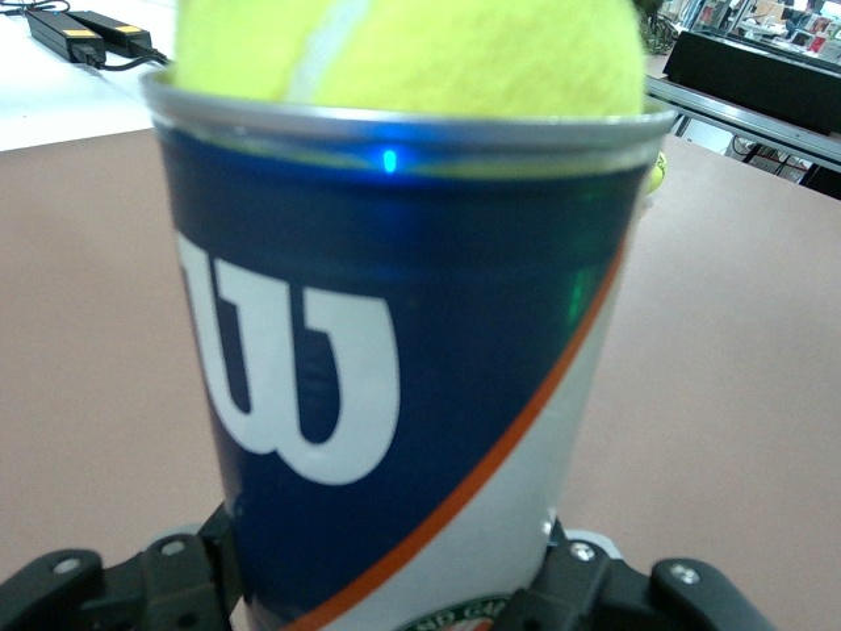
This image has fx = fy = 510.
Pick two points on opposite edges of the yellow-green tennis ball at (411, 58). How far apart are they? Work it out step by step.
True size ≈ 6.8 cm
Endpoints: (176, 58), (643, 58)
Size in pixels = 643 - 176 = 467 px
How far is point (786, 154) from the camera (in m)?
1.471
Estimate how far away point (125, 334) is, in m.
0.302
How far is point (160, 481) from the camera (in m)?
0.238
